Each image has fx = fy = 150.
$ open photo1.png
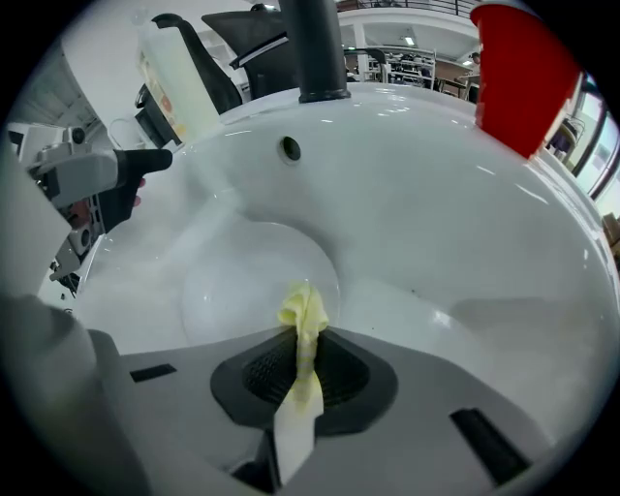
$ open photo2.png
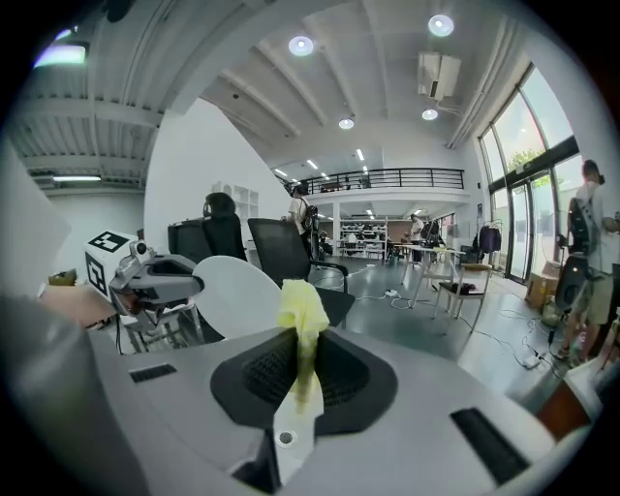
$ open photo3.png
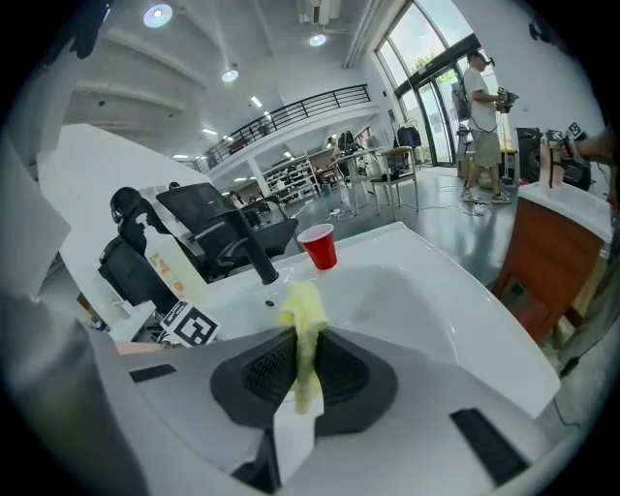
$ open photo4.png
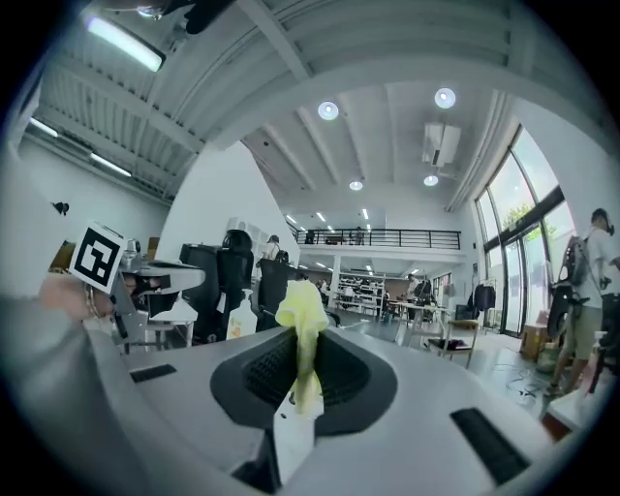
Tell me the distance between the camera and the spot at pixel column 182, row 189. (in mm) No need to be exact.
It's 1298mm away.
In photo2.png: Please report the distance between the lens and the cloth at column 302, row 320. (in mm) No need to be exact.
It's 90mm away.
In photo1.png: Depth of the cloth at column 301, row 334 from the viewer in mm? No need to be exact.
Approximately 93mm.
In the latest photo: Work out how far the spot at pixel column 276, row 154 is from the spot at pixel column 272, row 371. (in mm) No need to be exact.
~6524mm
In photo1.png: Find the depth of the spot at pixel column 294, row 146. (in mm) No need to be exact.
It's about 93mm away.
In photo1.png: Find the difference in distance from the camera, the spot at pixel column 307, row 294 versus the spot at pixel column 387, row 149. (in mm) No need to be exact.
My estimate is 47mm.
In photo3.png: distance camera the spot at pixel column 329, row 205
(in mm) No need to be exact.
2910mm.
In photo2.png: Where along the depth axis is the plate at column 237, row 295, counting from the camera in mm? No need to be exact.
It's roughly 169mm from the lens.
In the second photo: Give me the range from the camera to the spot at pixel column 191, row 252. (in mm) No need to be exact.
It's 1183mm away.
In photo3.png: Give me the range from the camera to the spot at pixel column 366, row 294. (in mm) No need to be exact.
About 265mm.
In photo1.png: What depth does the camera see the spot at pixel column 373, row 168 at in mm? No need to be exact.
75mm or so.
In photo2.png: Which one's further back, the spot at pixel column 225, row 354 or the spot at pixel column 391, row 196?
The spot at pixel column 391, row 196 is deeper.
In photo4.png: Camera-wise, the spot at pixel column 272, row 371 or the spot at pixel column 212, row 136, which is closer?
That's the spot at pixel column 272, row 371.
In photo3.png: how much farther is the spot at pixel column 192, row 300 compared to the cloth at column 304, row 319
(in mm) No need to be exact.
255mm more distance.
